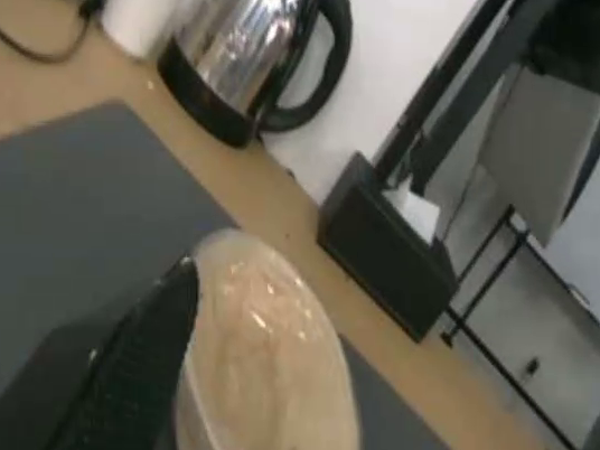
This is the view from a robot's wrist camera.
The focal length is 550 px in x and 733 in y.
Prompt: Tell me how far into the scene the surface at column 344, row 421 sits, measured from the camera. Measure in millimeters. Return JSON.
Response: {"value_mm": 393}

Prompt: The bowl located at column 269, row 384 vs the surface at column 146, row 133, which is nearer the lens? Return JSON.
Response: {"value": "bowl located at column 269, row 384"}

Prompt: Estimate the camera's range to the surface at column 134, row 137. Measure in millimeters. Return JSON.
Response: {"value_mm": 583}

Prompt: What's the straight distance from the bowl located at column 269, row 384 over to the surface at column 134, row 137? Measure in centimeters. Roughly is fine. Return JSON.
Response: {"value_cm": 27}

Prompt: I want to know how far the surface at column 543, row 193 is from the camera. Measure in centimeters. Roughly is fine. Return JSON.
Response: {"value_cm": 173}

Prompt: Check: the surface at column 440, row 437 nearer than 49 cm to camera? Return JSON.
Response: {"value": false}

